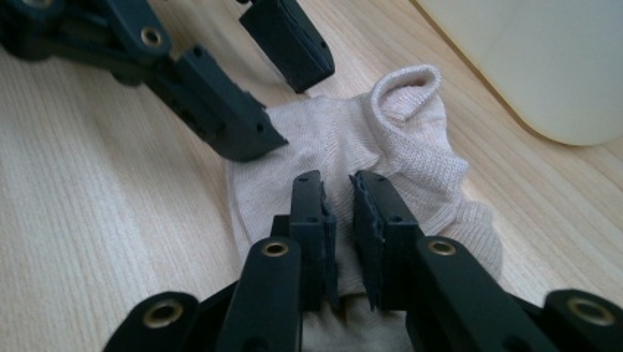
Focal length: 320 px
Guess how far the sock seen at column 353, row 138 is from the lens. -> Roughly 0.099 metres
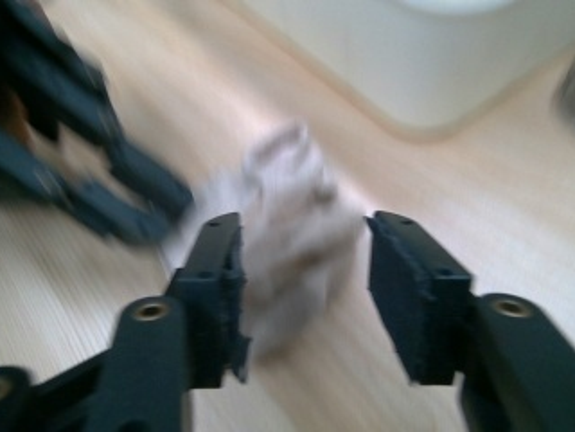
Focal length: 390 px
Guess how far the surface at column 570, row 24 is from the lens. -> Roughly 0.194 metres
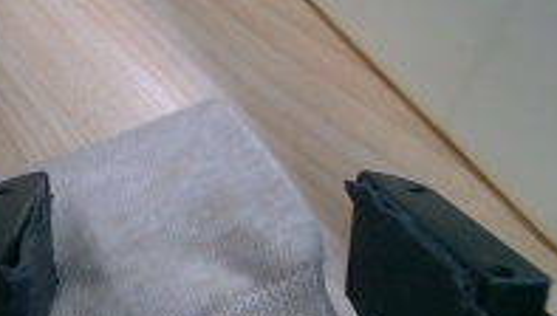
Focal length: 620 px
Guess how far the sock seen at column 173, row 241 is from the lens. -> Roughly 0.085 metres
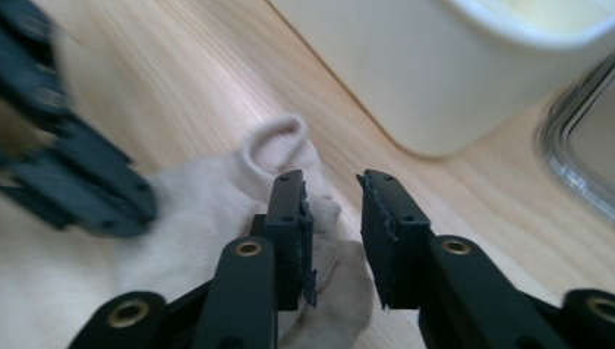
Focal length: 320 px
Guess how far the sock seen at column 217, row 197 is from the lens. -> Roughly 0.105 metres
